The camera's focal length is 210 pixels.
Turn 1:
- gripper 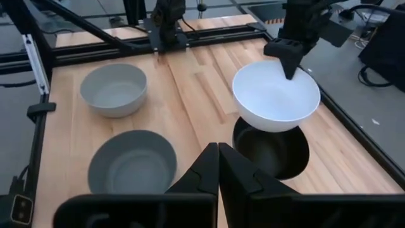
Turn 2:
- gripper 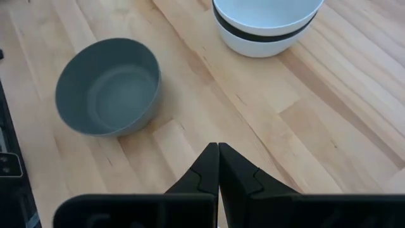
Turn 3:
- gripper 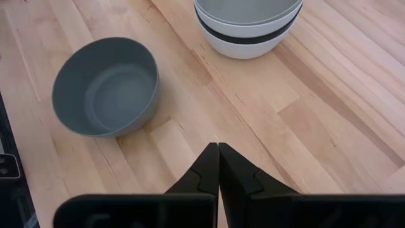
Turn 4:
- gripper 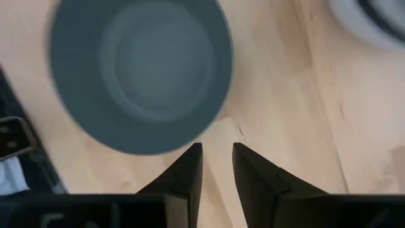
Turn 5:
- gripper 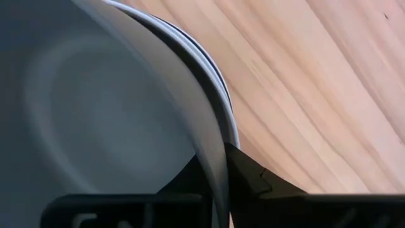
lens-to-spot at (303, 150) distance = 21.9 centimeters
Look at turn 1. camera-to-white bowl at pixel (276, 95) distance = 42.5 centimeters
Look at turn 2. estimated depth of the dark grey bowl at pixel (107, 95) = 35.5 centimeters
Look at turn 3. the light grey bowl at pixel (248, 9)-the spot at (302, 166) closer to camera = the spot at (302, 166)
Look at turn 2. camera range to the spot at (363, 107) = 30.5 centimeters
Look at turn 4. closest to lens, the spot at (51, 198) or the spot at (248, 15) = the spot at (51, 198)
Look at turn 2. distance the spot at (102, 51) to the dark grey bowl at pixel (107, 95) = 7.2 centimeters
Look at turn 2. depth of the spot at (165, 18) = 40.7 centimeters
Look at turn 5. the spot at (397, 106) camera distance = 19.5 centimeters
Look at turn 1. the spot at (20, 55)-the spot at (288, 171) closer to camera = the spot at (288, 171)
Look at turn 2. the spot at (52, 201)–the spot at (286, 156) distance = 35.0 centimeters
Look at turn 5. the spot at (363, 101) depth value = 19.7 centimeters
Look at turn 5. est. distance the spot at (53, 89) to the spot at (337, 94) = 23.7 centimeters
